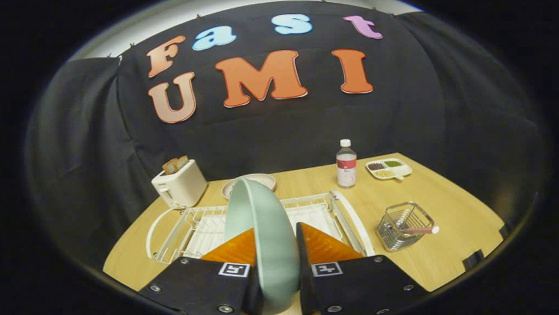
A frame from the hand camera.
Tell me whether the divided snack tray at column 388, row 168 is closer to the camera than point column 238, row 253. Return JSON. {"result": false}
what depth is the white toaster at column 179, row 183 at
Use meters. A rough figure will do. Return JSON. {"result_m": 0.50}
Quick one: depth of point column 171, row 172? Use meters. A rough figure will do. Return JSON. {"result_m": 0.54}
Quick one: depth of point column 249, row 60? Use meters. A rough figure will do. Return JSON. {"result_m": 0.62}
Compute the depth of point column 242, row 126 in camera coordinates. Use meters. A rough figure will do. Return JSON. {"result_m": 0.73}
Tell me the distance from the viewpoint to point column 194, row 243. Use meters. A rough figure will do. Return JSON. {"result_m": 0.37}
